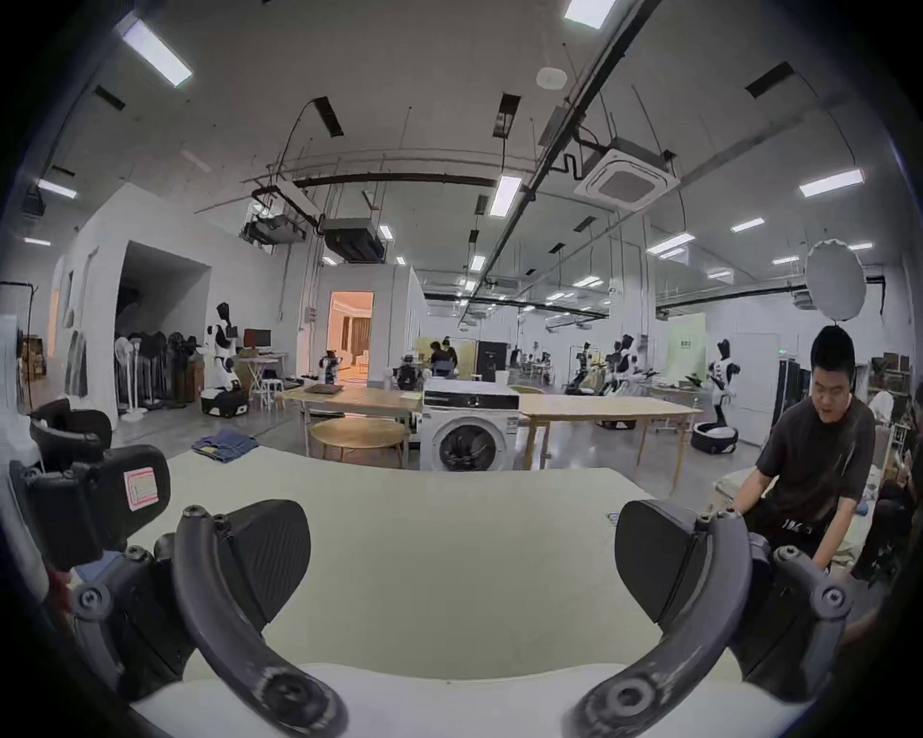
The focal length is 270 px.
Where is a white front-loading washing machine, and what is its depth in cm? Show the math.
Pixel: (469, 424)
Edge pixels: (419, 424), (518, 426)
Apparent size = √((518 − 419)² + (426 − 424)²) = 99 px
Physical size ≈ 59.4 cm
Depth = focal length × physical size ÷ apparent size = 270 × 59.4 ÷ 99 = 162.0 cm
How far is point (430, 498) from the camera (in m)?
0.882
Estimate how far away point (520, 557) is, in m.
0.586
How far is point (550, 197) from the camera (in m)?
5.756
